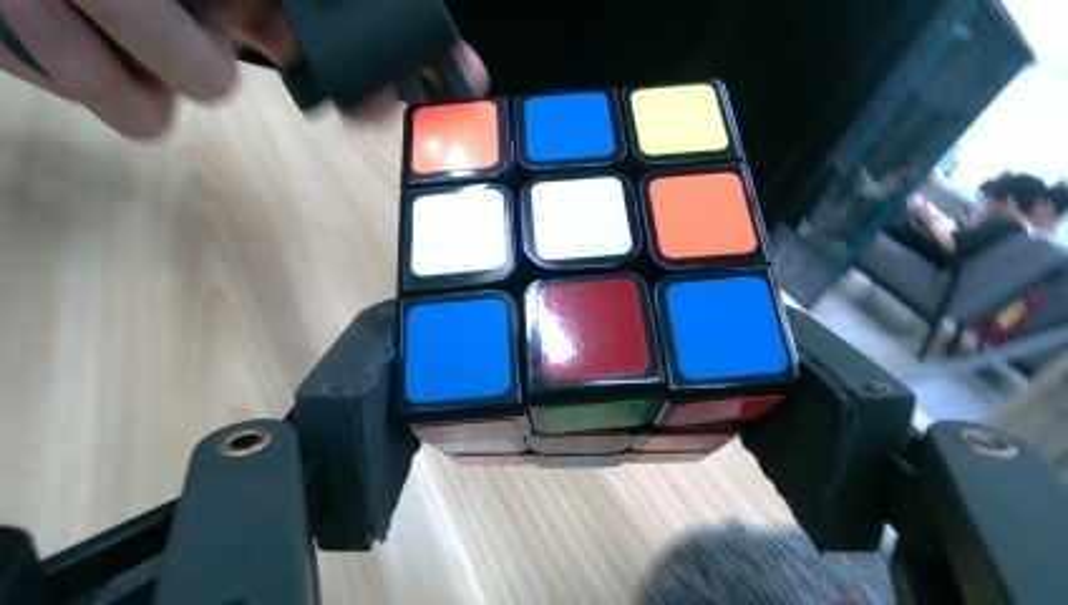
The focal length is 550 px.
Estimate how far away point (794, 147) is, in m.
1.229
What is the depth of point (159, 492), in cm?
14.4
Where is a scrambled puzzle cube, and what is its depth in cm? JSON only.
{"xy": [598, 351], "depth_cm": 7.7}
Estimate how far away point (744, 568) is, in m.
0.213
